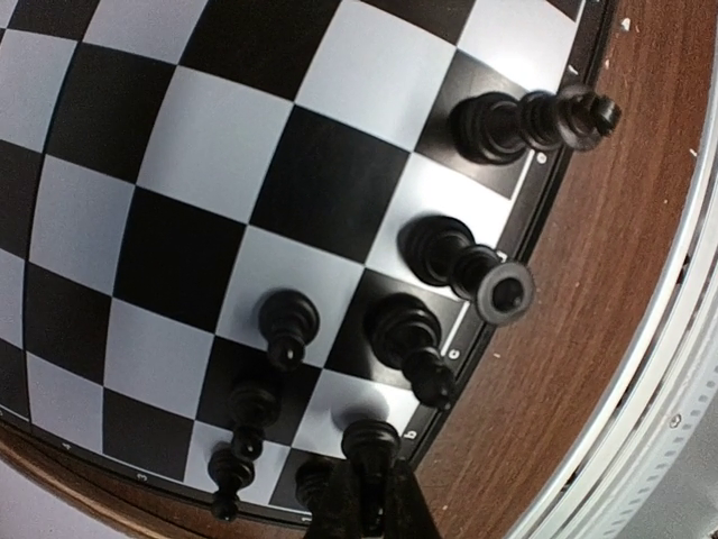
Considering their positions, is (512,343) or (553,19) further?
(512,343)

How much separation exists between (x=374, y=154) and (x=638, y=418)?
202 millimetres

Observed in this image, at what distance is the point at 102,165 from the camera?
3.05 inches

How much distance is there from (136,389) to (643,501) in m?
0.325

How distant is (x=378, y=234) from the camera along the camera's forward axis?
0.312 ft

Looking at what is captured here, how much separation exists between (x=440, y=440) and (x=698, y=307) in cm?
16.0

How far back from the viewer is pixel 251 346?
0.098 meters

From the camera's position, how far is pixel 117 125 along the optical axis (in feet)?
0.247

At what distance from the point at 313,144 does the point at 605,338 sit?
0.143m

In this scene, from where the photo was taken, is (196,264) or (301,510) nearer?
(196,264)

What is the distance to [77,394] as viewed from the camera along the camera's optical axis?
0.094 metres

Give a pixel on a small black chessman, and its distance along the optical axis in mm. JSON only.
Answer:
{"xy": [370, 440], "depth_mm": 102}

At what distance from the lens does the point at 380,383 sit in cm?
10.9

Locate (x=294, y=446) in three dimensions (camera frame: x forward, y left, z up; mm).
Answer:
(111, 24, -53)

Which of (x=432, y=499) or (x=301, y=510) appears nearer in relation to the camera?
(x=301, y=510)

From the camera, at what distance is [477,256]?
0.237 ft

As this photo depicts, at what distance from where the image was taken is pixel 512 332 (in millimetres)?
132

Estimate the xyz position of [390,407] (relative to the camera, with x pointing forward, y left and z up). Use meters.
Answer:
(0.112, -0.007, -0.039)
